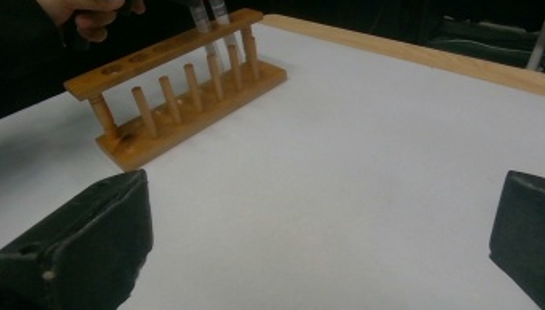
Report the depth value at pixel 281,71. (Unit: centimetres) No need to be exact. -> 47 centimetres
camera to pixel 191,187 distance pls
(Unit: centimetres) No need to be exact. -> 34 centimetres
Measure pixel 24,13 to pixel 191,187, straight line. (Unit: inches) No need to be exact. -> 9 inches
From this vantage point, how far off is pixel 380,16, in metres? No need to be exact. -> 1.53 metres
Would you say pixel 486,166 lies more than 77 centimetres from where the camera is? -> no
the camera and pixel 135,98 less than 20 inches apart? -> yes
